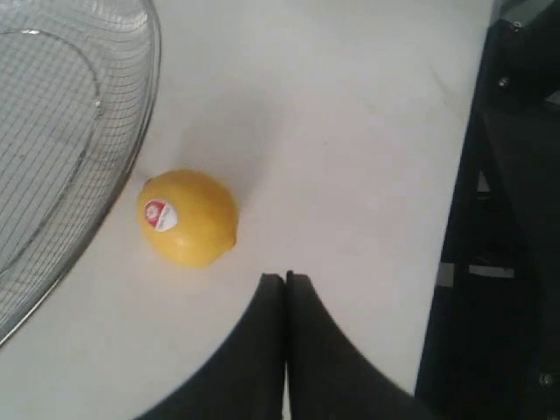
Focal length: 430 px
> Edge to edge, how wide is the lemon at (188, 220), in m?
The lemon at (188, 220): about 0.059 m.
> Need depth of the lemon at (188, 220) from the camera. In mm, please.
The camera is 244 mm from the lemon at (188, 220).
